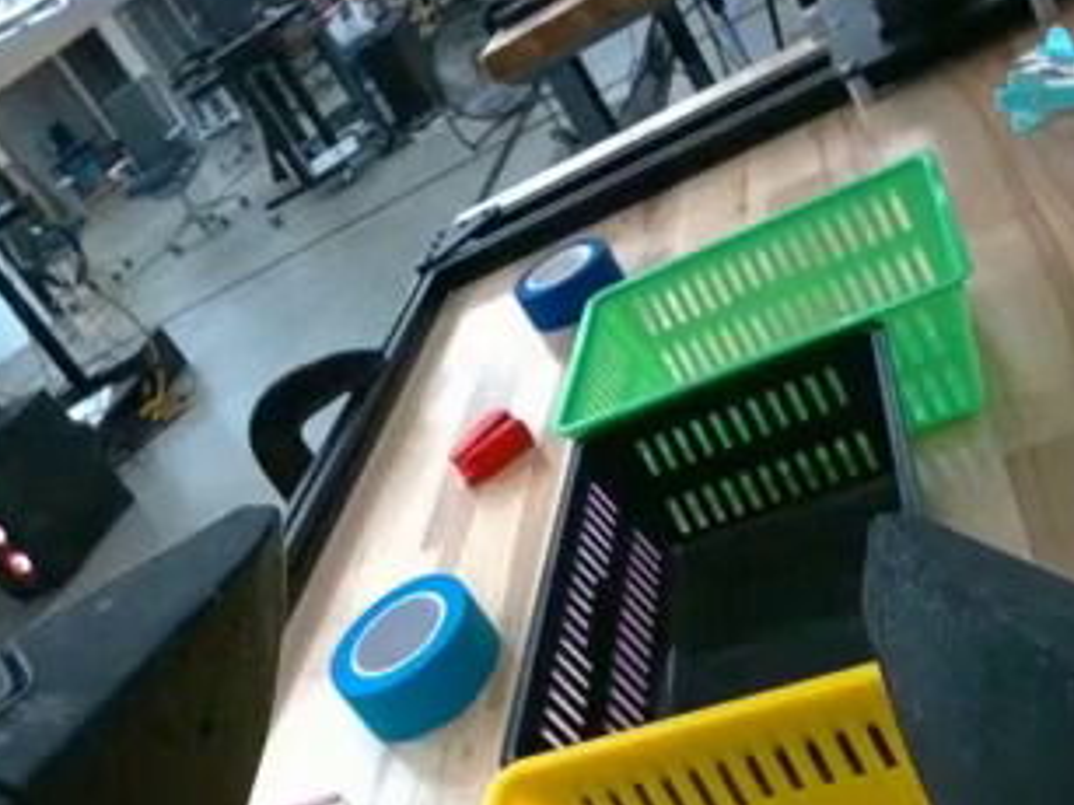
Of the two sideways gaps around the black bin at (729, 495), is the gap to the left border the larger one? yes
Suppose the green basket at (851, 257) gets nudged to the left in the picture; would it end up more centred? yes
